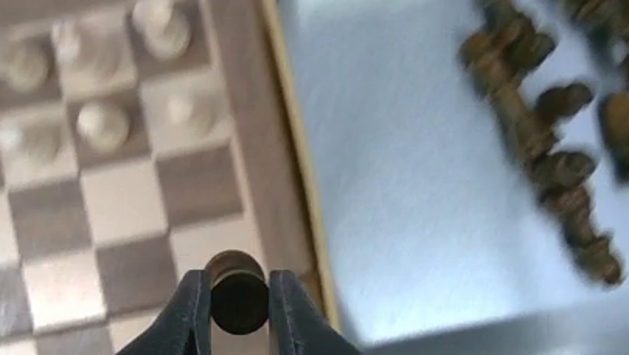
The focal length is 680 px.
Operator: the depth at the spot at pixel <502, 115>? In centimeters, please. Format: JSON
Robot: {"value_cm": 28.8}
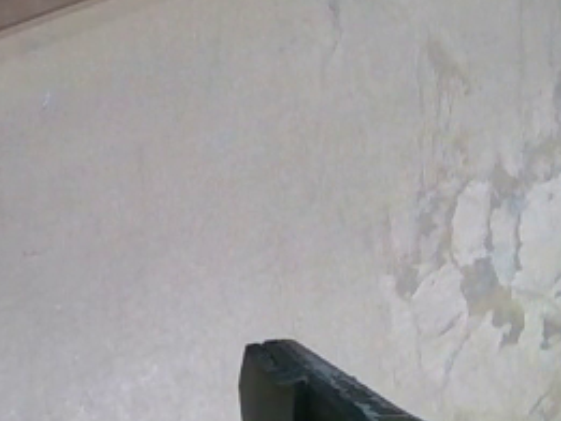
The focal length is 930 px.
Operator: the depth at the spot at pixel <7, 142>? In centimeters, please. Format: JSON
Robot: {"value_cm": 34.2}
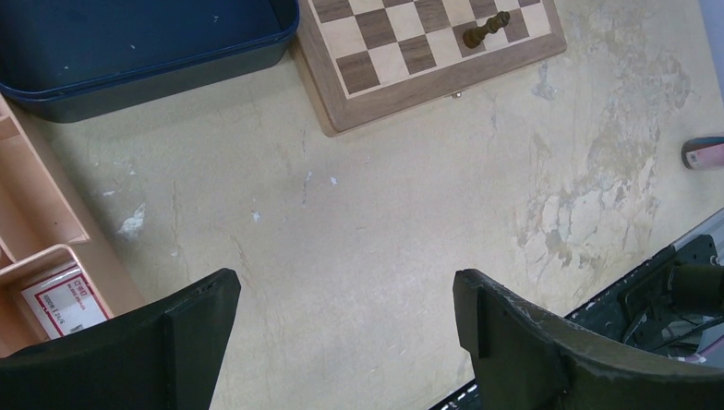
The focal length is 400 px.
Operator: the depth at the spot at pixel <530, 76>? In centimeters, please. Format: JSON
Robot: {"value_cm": 43.3}
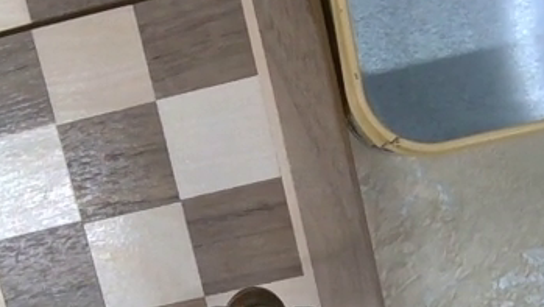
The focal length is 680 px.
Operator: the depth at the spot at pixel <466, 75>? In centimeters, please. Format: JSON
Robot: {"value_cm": 21.9}
